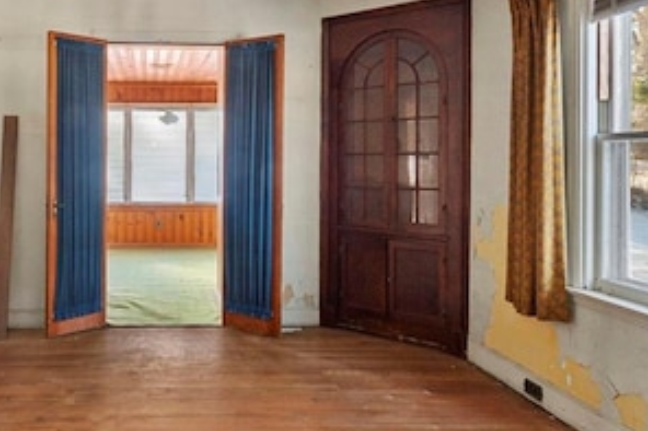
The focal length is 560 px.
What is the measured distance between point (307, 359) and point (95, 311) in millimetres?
1667

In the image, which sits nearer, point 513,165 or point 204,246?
point 513,165

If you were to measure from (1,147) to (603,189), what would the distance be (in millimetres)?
3862

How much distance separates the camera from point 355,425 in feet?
9.86

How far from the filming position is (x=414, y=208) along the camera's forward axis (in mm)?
4325

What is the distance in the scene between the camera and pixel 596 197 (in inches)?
126

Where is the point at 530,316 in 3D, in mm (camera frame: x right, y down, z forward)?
(1008, 498, 3398)

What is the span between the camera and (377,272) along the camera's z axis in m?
4.51

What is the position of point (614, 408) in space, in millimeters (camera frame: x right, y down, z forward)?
(1226, 838, 3076)

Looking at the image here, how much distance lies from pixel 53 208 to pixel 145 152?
492 cm

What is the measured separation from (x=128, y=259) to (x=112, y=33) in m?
3.96

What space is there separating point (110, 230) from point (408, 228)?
535cm

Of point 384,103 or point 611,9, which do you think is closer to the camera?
point 611,9

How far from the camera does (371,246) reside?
4.52 metres

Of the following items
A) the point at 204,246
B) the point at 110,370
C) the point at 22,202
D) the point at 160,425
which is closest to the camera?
the point at 160,425

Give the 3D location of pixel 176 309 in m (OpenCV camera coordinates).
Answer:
(-1.34, 0.83, 4.90)

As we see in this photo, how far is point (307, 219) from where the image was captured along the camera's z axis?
467cm

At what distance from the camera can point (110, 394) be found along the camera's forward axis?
3013mm

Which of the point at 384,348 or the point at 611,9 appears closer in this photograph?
the point at 611,9

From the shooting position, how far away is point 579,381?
3.27 meters

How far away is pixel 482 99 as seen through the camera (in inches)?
154

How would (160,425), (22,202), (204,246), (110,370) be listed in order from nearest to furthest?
1. (160,425)
2. (110,370)
3. (22,202)
4. (204,246)

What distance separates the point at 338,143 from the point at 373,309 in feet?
4.25
